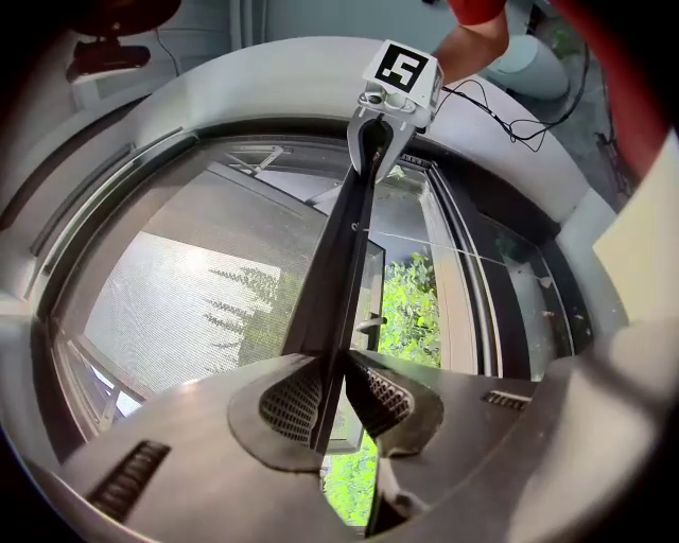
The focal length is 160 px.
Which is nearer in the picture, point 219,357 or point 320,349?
point 320,349

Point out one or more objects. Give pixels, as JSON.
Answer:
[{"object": "mesh", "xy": [171, 307]}]

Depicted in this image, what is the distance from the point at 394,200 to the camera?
53.8 centimetres

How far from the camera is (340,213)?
0.509 feet

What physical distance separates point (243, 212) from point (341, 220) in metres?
0.443

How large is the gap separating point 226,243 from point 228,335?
24.4cm

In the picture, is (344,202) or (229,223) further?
(229,223)

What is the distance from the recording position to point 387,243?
2.289 ft

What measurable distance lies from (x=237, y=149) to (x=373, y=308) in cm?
67.8

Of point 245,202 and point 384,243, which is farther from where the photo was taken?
point 384,243

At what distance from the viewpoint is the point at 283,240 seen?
1.575ft

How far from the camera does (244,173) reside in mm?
443

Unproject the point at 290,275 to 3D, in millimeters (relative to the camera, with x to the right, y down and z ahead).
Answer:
(-134, 10, 441)

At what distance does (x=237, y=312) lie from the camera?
0.336m

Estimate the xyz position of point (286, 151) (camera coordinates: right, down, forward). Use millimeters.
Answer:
(-146, -348, 386)

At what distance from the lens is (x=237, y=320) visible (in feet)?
1.075

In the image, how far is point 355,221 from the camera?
157 mm

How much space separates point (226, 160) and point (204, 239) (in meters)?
0.298
